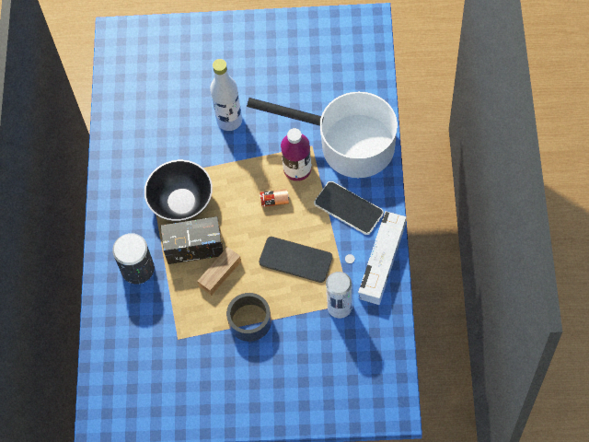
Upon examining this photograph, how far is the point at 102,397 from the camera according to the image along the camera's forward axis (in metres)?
2.66

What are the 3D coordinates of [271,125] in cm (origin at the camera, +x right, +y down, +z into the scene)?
(-5.2, -21.9, 292.4)

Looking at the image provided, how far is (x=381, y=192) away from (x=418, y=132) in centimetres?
83.7

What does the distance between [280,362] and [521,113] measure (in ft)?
2.53

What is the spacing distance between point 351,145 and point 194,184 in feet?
1.20

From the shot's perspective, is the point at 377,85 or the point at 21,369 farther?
the point at 377,85

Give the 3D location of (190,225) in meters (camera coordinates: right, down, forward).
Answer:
(-0.225, 0.009, 2.740)

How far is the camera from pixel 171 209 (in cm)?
283.6

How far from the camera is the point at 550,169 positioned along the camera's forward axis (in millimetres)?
3561

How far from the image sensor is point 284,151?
276.3cm

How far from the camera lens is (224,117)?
9.415 feet

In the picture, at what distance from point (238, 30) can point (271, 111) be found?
32.3cm

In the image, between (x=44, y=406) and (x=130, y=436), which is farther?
(x=44, y=406)

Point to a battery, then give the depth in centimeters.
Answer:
(274, 198), 280.6 centimeters

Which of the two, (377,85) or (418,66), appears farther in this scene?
(418,66)

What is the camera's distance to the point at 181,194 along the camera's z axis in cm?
285.1

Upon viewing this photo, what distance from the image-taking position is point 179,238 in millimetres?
2727

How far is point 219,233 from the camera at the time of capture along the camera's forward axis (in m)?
2.73
